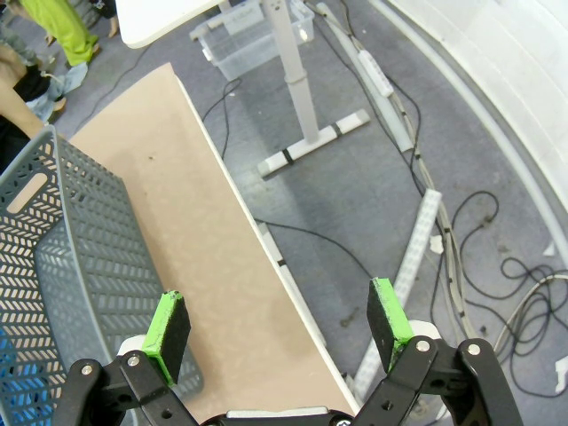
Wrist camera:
Along the camera's viewing axis, the surface at x=269, y=397 is 27.0 centimeters out.
Along the camera's viewing axis, the surface at x=168, y=365 is 9.9 centimeters out.
Along the camera's viewing axis, the surface at x=406, y=158 is 120.0 centimeters out.
Along the camera's viewing axis, the surface at x=272, y=121 is 135.5 centimeters out.
